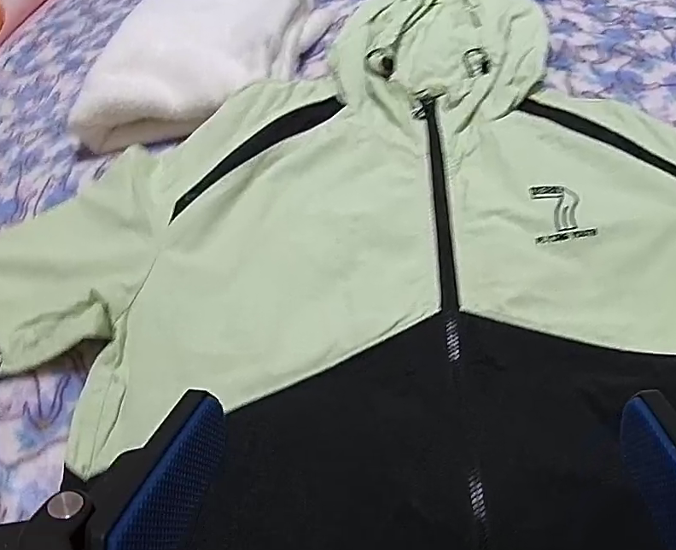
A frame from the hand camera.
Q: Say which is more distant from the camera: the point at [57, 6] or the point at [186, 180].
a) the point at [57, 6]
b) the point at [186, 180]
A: a)
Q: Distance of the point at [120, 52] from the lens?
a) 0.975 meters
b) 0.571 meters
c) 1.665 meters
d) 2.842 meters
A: b)
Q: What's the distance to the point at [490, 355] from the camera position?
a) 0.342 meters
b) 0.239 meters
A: a)
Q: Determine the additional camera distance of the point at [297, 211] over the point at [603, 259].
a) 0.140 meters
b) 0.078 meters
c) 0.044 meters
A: b)
